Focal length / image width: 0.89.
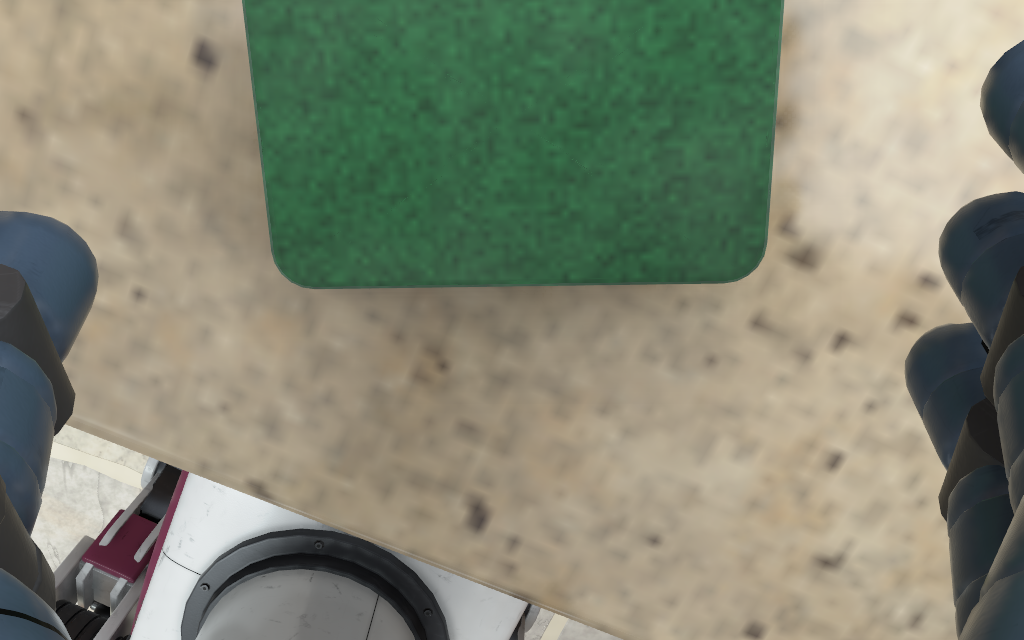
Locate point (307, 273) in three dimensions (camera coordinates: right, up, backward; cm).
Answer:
(-3.9, 0.9, -17.6)

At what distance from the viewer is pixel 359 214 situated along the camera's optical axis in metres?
0.172

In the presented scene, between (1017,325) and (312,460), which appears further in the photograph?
(312,460)

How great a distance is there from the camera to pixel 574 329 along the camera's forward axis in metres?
0.213

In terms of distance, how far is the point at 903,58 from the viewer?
0.624 feet

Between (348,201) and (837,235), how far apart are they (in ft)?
0.353

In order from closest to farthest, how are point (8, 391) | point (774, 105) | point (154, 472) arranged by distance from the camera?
1. point (8, 391)
2. point (774, 105)
3. point (154, 472)

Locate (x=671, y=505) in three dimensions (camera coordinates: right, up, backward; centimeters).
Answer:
(4.0, -4.6, -22.7)

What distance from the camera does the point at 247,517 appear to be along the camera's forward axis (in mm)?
643

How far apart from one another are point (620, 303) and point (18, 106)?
0.139 metres

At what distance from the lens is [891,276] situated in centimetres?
20.6

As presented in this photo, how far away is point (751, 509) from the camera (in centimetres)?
22.7

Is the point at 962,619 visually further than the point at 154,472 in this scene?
No

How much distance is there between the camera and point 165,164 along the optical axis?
0.665 ft

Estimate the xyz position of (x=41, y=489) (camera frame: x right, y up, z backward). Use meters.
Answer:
(-0.054, -0.020, -0.106)

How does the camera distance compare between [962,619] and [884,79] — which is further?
[884,79]

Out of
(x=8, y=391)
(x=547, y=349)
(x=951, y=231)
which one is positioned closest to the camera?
(x=8, y=391)

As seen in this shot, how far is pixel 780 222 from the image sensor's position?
0.665ft

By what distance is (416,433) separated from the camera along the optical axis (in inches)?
8.78

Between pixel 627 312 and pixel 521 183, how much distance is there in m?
0.054

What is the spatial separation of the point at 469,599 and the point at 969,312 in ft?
1.907

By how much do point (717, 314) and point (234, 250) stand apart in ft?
0.366

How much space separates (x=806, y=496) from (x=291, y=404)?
12.8 centimetres
